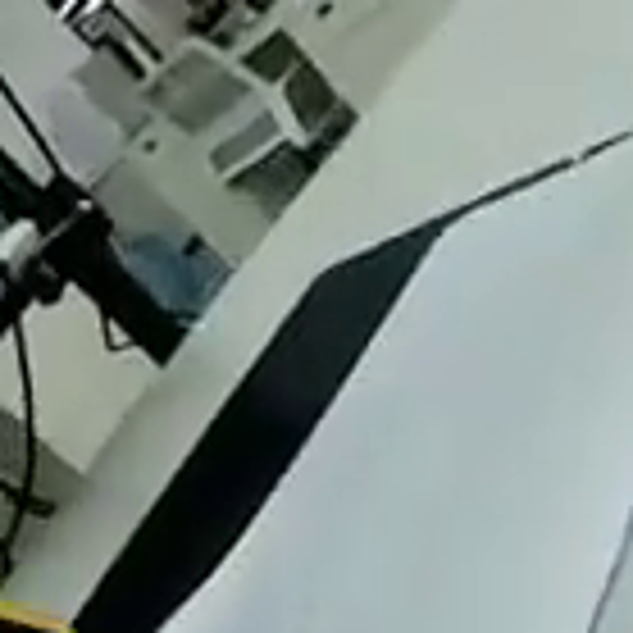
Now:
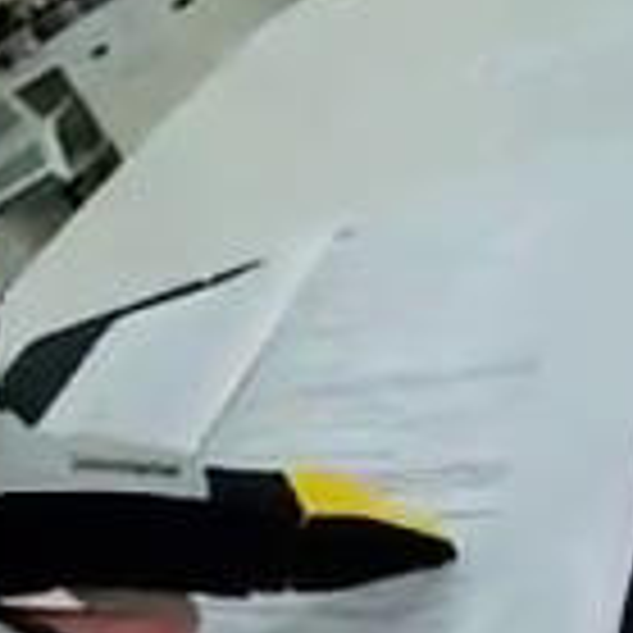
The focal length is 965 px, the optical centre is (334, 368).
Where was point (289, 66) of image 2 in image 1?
out of view
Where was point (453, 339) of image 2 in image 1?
out of view
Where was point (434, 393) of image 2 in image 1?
out of view
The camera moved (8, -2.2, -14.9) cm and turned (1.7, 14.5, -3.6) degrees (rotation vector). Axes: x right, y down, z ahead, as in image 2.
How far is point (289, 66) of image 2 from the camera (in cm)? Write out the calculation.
Match in image 1: out of view, so can't triangulate
Depth ≈ 92.0 cm
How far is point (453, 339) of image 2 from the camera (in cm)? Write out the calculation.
Match in image 1: out of view, so can't triangulate
Depth ≈ 34.3 cm
